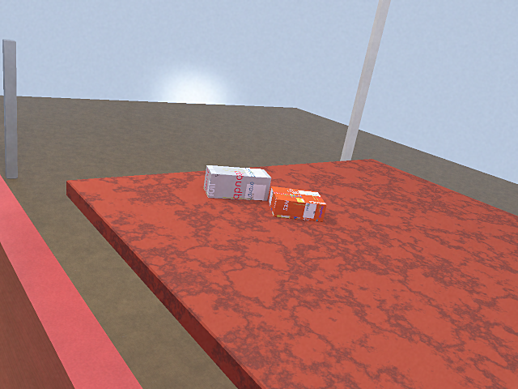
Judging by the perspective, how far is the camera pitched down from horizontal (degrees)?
20

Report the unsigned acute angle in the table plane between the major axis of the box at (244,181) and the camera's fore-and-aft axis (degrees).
69

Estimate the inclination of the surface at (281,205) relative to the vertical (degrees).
0

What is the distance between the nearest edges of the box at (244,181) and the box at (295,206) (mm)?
9

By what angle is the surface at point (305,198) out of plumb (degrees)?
89

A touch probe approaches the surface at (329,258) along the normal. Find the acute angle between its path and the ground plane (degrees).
90

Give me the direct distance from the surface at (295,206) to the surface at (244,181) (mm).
108

